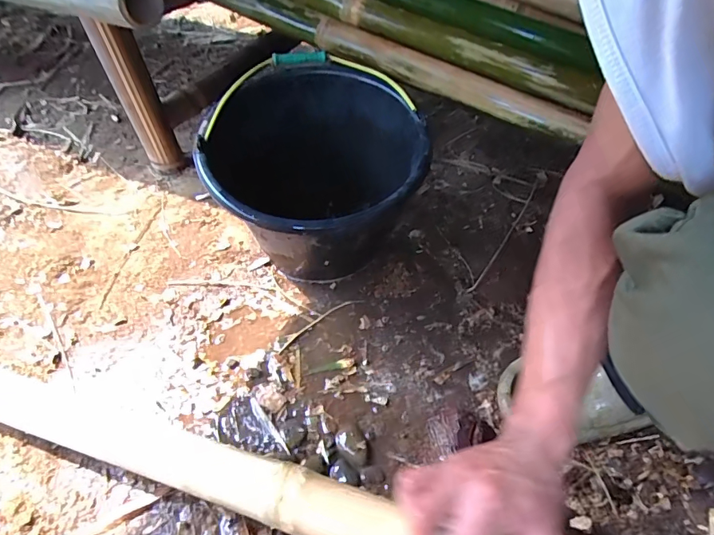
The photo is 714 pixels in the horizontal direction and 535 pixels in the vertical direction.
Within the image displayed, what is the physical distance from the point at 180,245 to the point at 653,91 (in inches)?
25.04

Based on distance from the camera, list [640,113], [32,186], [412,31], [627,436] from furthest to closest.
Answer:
[32,186]
[412,31]
[627,436]
[640,113]

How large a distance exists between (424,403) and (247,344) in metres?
0.24

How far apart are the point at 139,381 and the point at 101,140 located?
0.56 metres

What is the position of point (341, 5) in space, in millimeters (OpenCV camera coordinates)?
(-21, -360, 628)

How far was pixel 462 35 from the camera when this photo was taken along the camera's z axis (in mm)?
596

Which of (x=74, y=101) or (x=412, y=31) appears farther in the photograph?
(x=74, y=101)

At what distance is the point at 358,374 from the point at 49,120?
876 mm

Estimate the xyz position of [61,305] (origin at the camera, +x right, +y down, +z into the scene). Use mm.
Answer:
(-420, 55, 645)

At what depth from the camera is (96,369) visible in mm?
573

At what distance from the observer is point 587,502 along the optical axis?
1.462 feet

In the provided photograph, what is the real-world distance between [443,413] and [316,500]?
162 mm

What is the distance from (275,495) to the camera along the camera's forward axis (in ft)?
1.25

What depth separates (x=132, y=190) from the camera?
0.80m

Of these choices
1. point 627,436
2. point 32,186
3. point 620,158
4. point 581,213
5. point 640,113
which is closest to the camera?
point 640,113

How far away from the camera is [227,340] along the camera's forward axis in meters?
0.60

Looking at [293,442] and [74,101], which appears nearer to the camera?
[293,442]

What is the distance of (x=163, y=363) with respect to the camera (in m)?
0.58

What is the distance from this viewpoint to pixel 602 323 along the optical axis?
0.36 meters

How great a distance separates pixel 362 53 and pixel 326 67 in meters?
0.05

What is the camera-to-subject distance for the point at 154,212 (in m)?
0.76

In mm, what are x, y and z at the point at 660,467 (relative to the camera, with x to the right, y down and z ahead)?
(311, 206, 456)

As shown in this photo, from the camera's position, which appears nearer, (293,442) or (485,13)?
(293,442)
